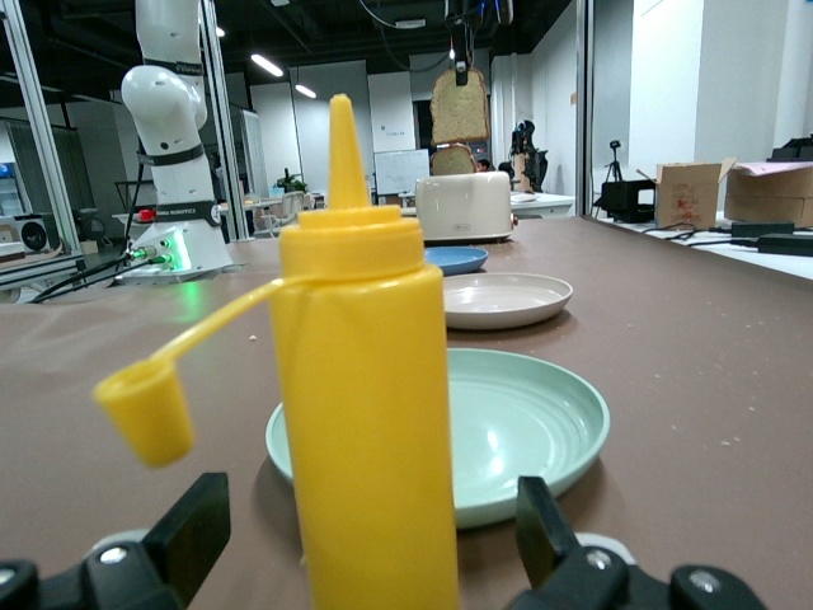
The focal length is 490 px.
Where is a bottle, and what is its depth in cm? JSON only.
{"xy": [360, 324], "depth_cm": 11.6}
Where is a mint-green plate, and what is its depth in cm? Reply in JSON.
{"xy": [529, 418], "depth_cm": 31.3}
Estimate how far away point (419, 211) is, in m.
1.226
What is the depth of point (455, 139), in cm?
109.7
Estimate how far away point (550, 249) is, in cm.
103.1
